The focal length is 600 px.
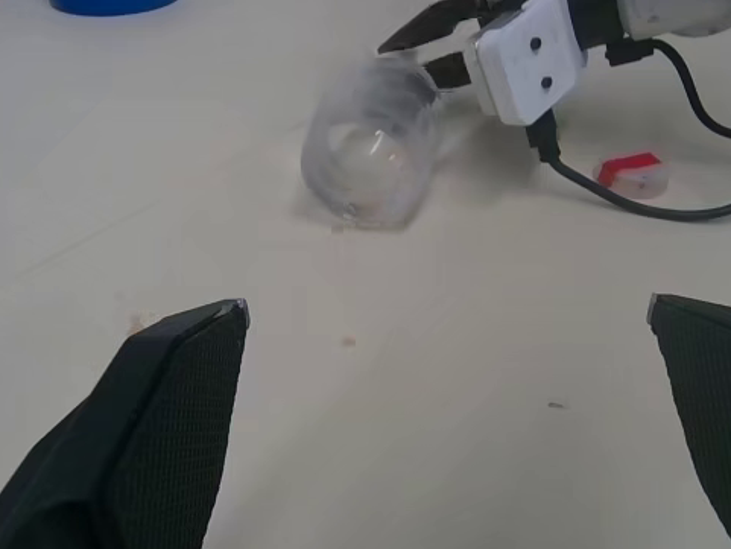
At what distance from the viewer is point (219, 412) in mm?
89

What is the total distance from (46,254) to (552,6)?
266 mm

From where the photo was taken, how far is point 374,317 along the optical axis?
265 millimetres

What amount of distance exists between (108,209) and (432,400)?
7.94 inches

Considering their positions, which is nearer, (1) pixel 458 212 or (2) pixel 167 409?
(2) pixel 167 409

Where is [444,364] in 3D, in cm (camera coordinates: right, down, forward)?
(3.3, 3.7, 24.4)

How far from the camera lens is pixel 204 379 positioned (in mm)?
83

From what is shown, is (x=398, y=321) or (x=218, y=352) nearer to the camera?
(x=218, y=352)

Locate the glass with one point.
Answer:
[365, 160]

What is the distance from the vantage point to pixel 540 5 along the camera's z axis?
0.876 feet

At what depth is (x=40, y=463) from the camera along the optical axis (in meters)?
0.063

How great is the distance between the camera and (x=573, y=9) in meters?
0.280

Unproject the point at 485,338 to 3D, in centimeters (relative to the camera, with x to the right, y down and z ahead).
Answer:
(5.1, 2.7, 25.4)

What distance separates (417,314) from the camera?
26.7cm

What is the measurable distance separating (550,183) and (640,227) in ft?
0.180

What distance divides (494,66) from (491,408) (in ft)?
0.496

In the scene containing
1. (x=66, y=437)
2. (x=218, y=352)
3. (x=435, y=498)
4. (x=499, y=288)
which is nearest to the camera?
(x=66, y=437)

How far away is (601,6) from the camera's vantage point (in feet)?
0.907
